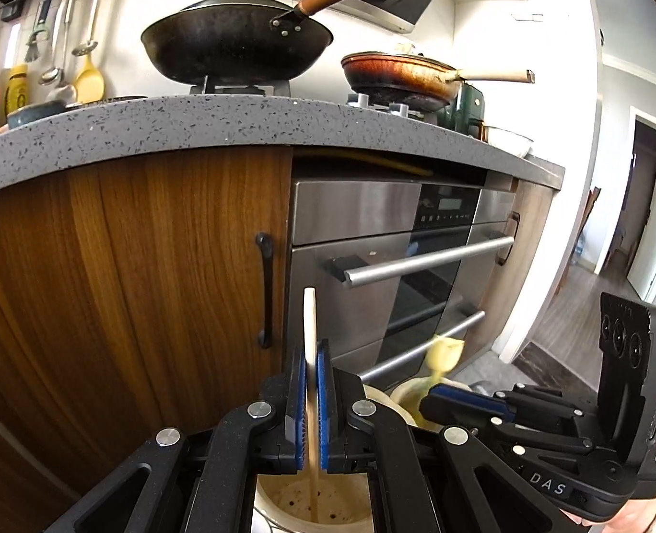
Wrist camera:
Question: Camera-to-point at (x=514, y=303) range? Answer in a sentence.
Answer: The camera sees the point at (x=514, y=303) at a depth of 103.6 centimetres.

Question: I need the actual distance from the point at (x=322, y=275) to the point at (x=394, y=175), not the on-screen one. Answer in a sentence.
Answer: The segment joining the point at (x=322, y=275) and the point at (x=394, y=175) has a length of 17.3 centimetres.

Question: Give the 3D distance separating the point at (x=489, y=331) and the point at (x=514, y=303). Answer in a sentence.
Answer: The point at (x=514, y=303) lies at a distance from the point at (x=489, y=331) of about 19.2 centimetres.

Question: depth from camera for the point at (x=394, y=175)
Answer in a sentence.
Answer: Measured from the camera, the point at (x=394, y=175) is 39.4 centimetres away.

